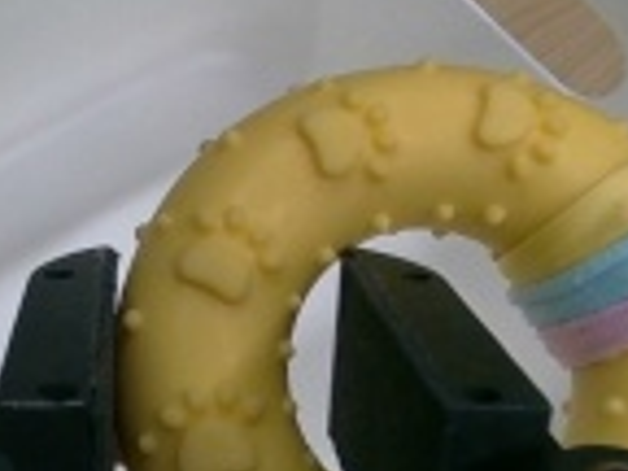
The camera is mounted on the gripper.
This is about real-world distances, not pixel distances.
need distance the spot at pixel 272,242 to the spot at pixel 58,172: 239mm
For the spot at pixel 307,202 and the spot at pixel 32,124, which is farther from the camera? The spot at pixel 32,124
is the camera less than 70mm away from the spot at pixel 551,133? No
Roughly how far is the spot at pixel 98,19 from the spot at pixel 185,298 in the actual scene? 236mm
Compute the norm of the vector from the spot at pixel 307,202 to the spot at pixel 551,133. 23mm
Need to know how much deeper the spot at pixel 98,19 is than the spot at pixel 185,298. 215mm
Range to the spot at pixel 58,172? 312mm
